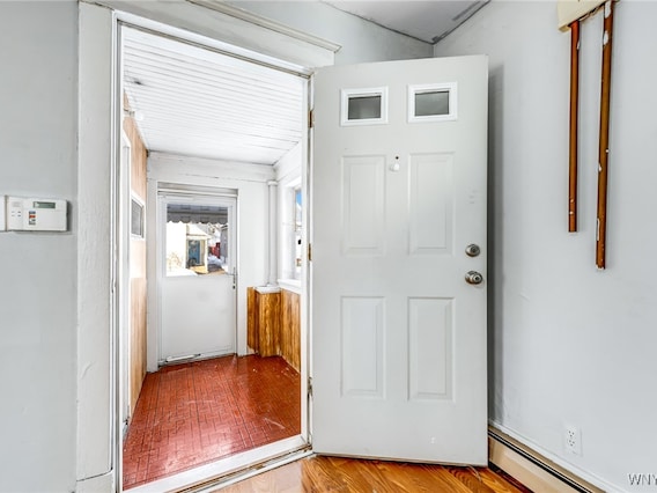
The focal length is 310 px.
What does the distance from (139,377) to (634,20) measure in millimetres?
3668

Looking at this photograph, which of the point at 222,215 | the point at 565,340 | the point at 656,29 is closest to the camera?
the point at 656,29

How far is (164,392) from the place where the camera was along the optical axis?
267cm

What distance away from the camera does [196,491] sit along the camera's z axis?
1.35 meters

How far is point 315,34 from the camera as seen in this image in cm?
159

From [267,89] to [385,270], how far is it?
144 centimetres

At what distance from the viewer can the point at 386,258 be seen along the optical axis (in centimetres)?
156

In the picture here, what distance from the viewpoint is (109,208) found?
121 centimetres

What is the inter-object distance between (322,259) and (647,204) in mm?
1246

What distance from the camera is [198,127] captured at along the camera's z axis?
2675mm

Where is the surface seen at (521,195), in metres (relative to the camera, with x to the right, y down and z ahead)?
(0.91, -0.24, 1.48)

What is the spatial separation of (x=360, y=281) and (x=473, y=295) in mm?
546

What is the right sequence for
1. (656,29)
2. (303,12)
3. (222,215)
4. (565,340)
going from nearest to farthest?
(656,29) → (565,340) → (303,12) → (222,215)

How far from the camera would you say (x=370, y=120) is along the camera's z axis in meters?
1.56

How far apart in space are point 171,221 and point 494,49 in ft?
11.0

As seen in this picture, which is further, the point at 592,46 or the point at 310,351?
the point at 310,351

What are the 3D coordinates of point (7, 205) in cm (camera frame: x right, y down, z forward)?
(-110, -14, 106)

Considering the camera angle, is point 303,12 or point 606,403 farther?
point 303,12

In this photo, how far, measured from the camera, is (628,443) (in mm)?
1109

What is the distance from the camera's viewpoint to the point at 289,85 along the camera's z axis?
79.0 inches

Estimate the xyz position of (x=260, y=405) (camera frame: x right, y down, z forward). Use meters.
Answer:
(-0.52, 1.23, 2.40)

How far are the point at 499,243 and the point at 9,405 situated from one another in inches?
83.0

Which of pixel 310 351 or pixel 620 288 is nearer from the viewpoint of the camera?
pixel 620 288
